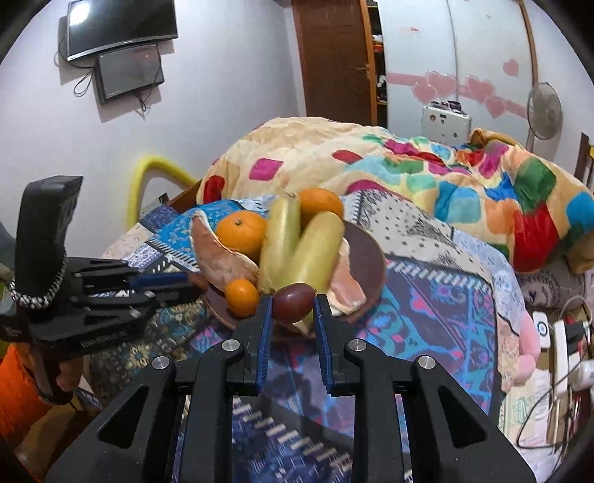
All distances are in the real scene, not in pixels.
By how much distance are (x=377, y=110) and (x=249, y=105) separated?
110.9 cm

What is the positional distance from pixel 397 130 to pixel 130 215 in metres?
2.067

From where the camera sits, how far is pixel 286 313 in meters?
0.114

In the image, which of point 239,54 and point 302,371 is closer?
point 302,371

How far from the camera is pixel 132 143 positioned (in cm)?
95.9

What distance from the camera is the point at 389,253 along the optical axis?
25.7 cm

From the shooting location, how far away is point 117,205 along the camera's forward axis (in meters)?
0.981

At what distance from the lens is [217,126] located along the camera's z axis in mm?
1497

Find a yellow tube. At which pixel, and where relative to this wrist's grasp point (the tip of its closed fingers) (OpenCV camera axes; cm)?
[152,161], offset (-78.7, -52.0, 94.7)

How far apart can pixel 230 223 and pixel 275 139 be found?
0.568 metres

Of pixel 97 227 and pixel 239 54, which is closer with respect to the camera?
pixel 97 227

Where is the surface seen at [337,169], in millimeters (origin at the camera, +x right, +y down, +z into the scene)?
(119, -195, 550)

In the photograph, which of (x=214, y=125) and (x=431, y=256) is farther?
(x=214, y=125)

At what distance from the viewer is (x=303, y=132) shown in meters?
0.745

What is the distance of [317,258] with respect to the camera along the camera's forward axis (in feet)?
0.597

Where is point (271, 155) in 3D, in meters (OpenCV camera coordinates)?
(-0.056, -0.273, 0.649)

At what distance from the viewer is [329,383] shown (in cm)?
6.6

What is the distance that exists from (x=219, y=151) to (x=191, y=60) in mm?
770
